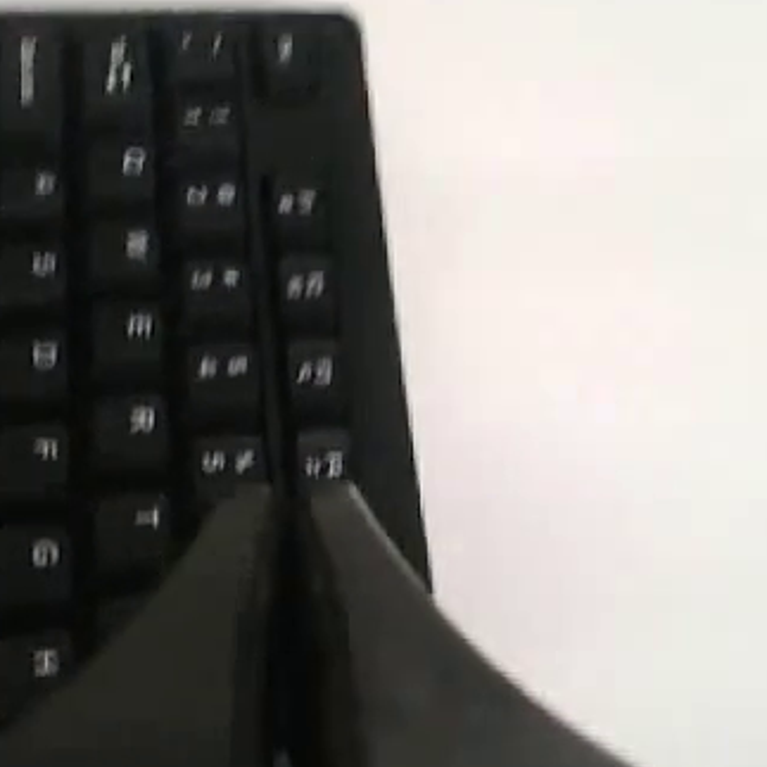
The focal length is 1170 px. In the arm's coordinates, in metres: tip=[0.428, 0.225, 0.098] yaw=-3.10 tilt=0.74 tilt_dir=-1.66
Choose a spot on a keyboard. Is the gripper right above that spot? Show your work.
Keyboard: pixel (39, 288)
Spot straight below the gripper: (190, 689)
Gap right in the image ≈ -0.035 m
Gap up in the image ≈ 0.076 m
Image right, in the arm's axes = (cos(yaw), sin(yaw)) = (cos(-3.10), sin(-3.10)) = (-0.999, -0.042)
Image up, in the arm's axes = (-sin(yaw), cos(yaw)) = (0.042, -0.999)
Move = gap right × image right + gap up × image up = -0.035 × (-0.999, -0.042) + 0.076 × (0.042, -0.999) = (0.038, -0.074) m
Target = tip + move = (0.428, 0.225) + (0.038, -0.074) = (0.466, 0.151) m
Distance to move = √(0.038² + (-0.074)²) = 0.083 m
Lined up (within 0.02 m)? 0.083 ≥ 0.02, so no
